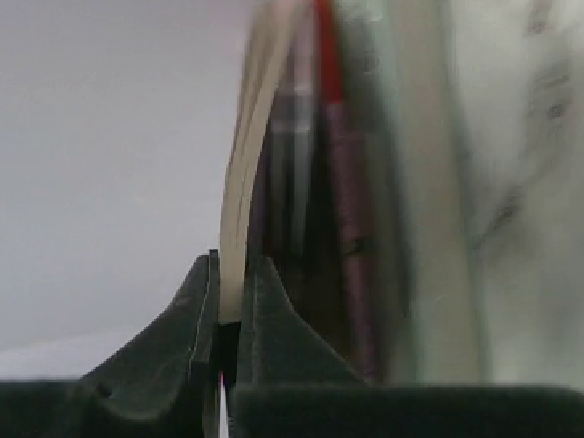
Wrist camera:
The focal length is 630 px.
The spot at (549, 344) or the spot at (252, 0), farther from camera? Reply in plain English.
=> The spot at (252, 0) sits farther back.
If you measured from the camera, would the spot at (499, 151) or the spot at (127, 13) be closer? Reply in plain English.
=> The spot at (499, 151) sits closer.
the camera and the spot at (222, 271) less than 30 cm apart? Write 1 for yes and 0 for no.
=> 1
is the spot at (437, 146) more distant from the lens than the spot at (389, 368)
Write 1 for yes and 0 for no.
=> 0
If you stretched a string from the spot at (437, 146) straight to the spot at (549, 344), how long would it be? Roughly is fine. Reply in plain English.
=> Around 6 cm.
